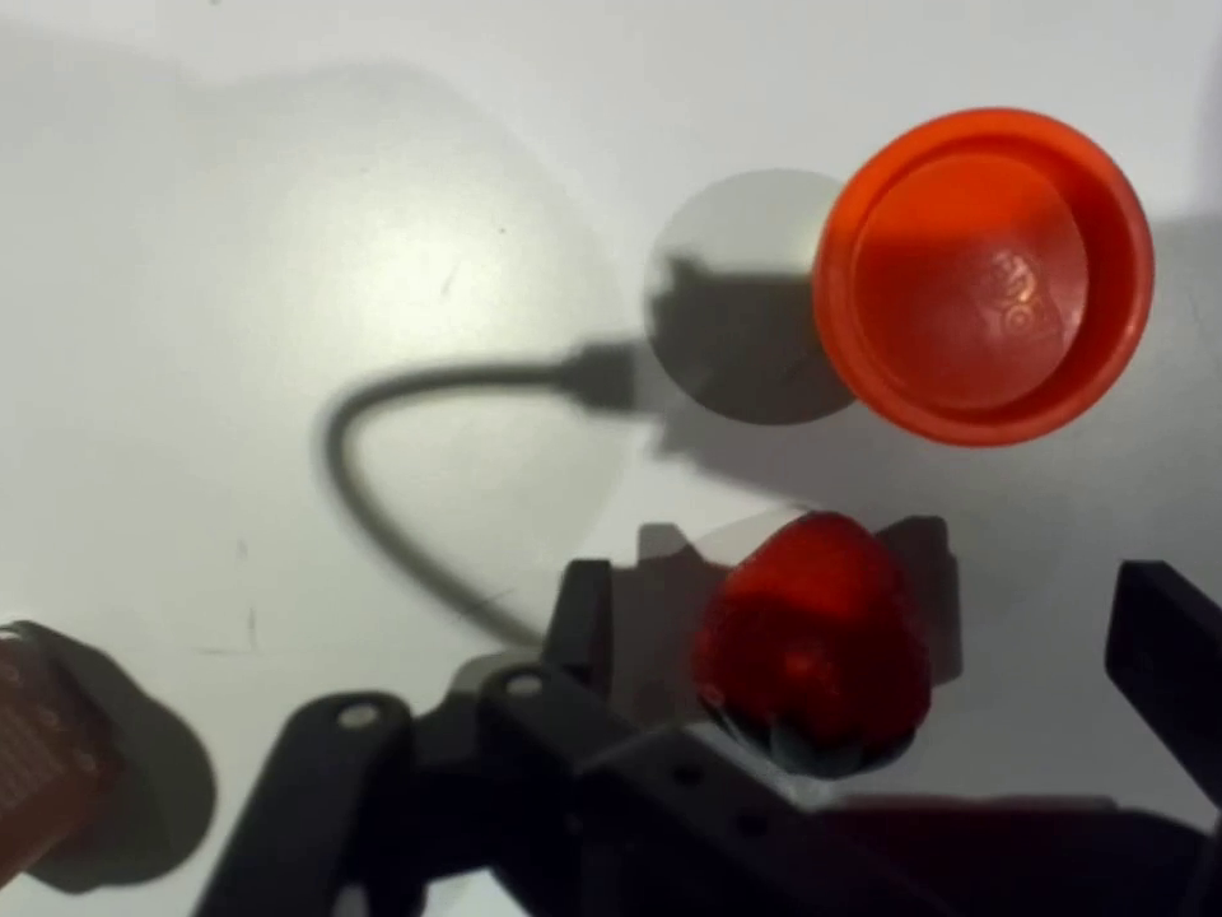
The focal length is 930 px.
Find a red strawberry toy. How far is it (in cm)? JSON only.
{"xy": [815, 636], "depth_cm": 16.7}
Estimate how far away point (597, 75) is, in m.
0.19
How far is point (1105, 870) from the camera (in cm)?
8.7
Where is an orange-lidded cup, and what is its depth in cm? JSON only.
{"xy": [983, 280], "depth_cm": 14.6}
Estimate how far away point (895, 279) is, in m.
0.14
